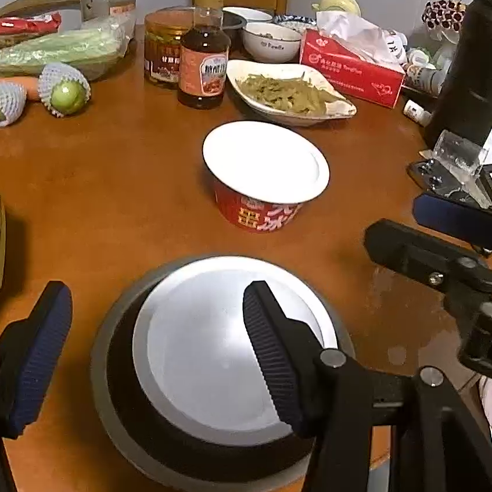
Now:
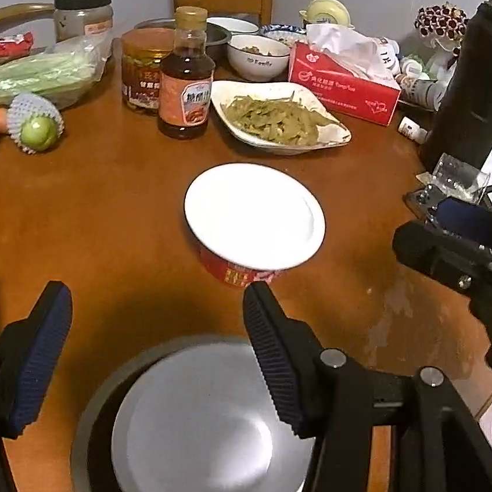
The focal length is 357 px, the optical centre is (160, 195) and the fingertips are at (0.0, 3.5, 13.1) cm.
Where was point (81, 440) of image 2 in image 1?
[99, 349]
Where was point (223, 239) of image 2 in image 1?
[238, 177]
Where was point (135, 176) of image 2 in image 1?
[156, 139]
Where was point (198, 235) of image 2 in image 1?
[215, 173]
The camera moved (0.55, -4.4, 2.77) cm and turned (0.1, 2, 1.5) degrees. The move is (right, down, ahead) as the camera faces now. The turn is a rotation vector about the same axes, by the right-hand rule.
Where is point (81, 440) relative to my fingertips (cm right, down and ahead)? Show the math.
Same point in image 1: (99, 349)
Lens distortion: too large to triangulate
Estimated depth ≈ 14.6 cm
Right of the camera ≈ -4.0 cm
Down from the camera ≈ 12.3 cm
Offset = (right, down, depth) - fingertips = (-4.0, 12.3, 14.6) - (0.0, 3.5, 13.1) = (-4.0, 8.8, 1.5) cm
Between the fingers? no
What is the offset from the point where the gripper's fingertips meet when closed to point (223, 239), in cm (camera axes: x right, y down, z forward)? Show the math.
Same point in image 1: (238, 177)
Lens distortion: small
Corrected for the turn = (238, 177) rotated by (-0.1, -2, -1.5) degrees = (225, 176)
Parallax in y = 176 - 239 = -63 px
Pixels from centre = 176 - 195 = -19 px
Depth = (focal length × move down - pixels from centre × move ahead) / parallax = (357 × (-4.4) - (-19) × 2.77) / (-63) = (-1570.8 - (-52.63)) / (-63) = -1518.17 / (-63) = 24.1 cm
Right of the camera = (x - centre x) × depth / focal length = (223 - 160) × 24.1 / 357 = 4.3 cm
Down from the camera = (y - centre y) × depth / focal length = (239 - 195) × 24.1 / 357 = 3.0 cm
Offset = (right, down, depth) - fingertips = (4.3, 3.0, 24.1) - (0.0, 3.5, 13.1) = (4.3, -0.5, 11.0) cm
Between the fingers? no
